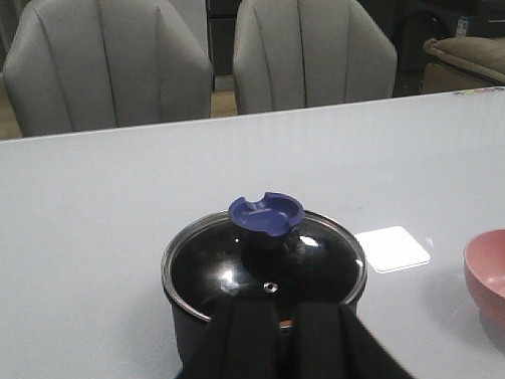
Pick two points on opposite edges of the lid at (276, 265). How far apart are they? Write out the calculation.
Real size: about 16.9 cm
Opposite edges: (163, 265), (365, 265)
Apparent size = 365 - 163 = 202 px
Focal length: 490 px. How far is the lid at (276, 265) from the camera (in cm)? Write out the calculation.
Distance from the camera = focal length * real size / apparent size = 490 * 16.9 / 202 = 41.0 cm
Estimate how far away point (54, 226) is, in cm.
61.3
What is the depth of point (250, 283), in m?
0.381
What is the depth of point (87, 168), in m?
0.750
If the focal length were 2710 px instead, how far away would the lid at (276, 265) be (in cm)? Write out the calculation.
Distance from the camera = focal length * real size / apparent size = 2710 * 16.9 / 202 = 226.7 cm
